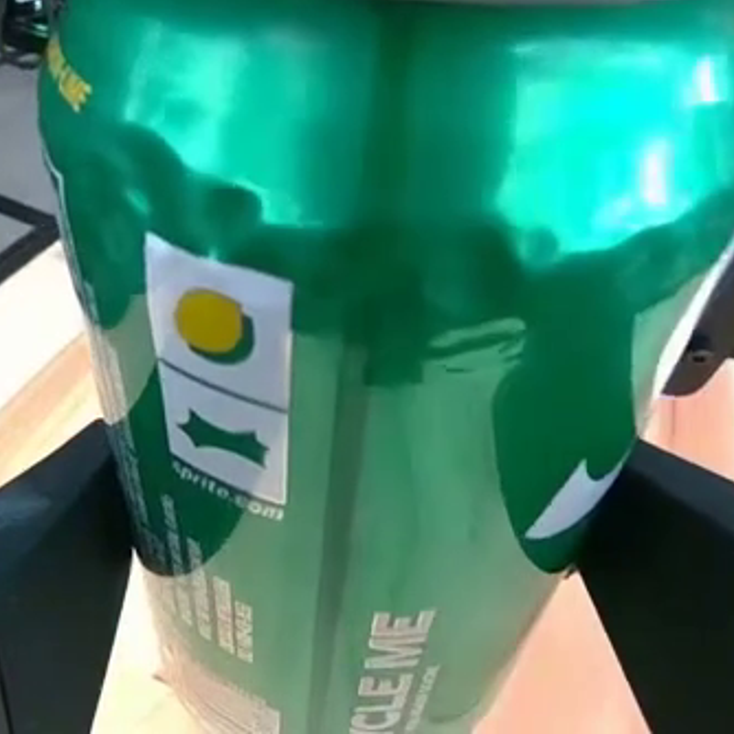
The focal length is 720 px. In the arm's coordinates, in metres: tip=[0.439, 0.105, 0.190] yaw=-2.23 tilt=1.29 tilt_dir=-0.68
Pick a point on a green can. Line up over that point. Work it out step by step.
Green can: pixel (405, 154)
Spot straight below the gripper: below the image
Gap right in the image ≈ -0.009 m
Gap up in the image ≈ -0.028 m, after correcting for the viewing angle (in raw pixels, the point is above the landing spot)
Image right, in the arm's axes = (cos(yaw), sin(yaw)) = (cos(-2.23), sin(-2.23)) = (-0.612, -0.790)
Image up, in the arm's axes = (-sin(yaw), cos(yaw)) = (0.790, -0.612)
Move = gap right × image right + gap up × image up = -0.009 × (-0.612, -0.790) + (-0.028) × (0.790, -0.612) = (-0.017, 0.024) m
Target = tip + move = (0.439, 0.105) + (-0.017, 0.024) = (0.422, 0.129) m
Distance to move = √((-0.017)² + 0.024²) = 0.029 m
Lined up to begin with (within 0.02 m)? 0.029 ≥ 0.02, so no
